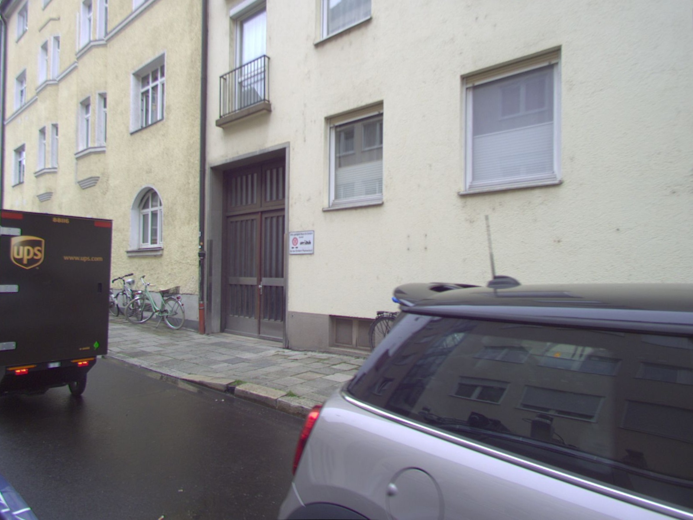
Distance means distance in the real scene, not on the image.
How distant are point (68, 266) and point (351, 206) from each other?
3945 millimetres

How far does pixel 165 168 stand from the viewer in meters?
10.4

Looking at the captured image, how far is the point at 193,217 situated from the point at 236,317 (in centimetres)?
240

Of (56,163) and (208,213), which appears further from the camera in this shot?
(56,163)

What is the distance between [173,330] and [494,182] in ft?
24.5

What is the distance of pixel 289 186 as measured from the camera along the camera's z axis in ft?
25.2

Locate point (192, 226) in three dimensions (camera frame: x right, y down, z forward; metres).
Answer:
(-3.49, -0.73, 9.61)

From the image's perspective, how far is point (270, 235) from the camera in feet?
28.4

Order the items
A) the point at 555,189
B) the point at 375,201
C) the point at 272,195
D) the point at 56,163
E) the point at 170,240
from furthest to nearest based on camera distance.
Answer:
the point at 56,163 > the point at 170,240 > the point at 272,195 > the point at 375,201 > the point at 555,189

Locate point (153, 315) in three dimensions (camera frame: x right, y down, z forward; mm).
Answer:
(-4444, 1231, 9746)

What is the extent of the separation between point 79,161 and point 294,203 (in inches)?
394

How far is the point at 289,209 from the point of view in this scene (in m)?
7.65

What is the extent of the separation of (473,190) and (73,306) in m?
4.73

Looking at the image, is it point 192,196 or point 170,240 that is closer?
point 192,196

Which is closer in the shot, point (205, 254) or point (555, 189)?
point (555, 189)

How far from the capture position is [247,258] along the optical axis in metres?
10.1

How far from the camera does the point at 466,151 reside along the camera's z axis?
19.0 feet

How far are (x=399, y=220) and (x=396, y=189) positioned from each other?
0.44m

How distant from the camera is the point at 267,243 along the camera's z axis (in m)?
8.76

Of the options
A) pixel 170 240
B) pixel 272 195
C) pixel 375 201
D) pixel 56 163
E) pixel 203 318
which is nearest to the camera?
pixel 375 201

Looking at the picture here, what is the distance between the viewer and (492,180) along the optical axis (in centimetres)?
557

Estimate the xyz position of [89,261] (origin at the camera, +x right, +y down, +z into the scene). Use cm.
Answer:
(-260, 2, 426)

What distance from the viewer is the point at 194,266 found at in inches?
375
